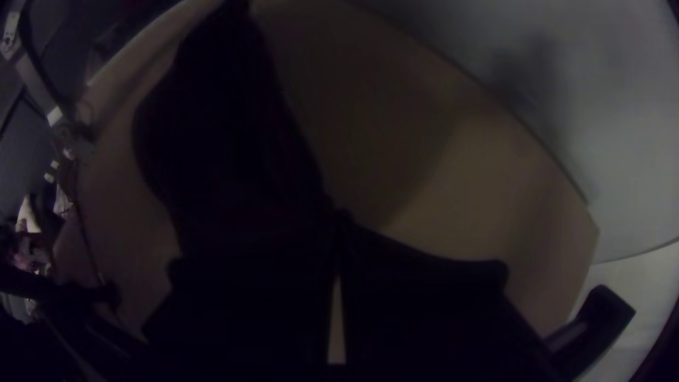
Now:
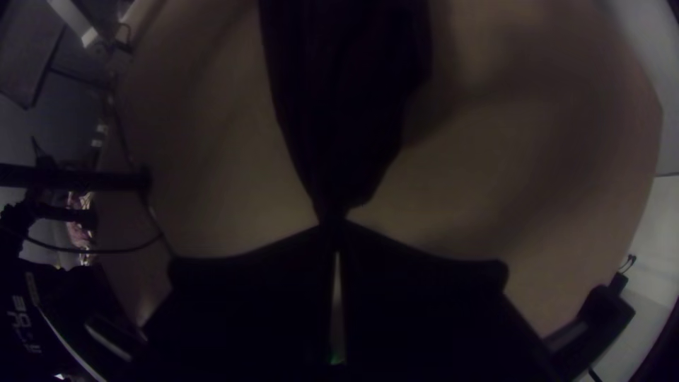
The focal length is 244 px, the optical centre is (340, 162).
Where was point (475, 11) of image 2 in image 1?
[417, 205]
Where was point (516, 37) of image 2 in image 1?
[450, 228]
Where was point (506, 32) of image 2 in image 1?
[441, 224]
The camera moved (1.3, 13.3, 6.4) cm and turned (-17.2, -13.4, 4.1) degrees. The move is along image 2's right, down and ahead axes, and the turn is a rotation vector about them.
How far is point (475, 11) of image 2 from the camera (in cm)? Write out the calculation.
In image 1: (417, 205)
Lens distortion: too large to triangulate
Depth ≈ 20.8 cm
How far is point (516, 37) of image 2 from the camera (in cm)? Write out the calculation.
In image 1: (450, 228)
Lens distortion: too large to triangulate
Depth ≈ 19.5 cm
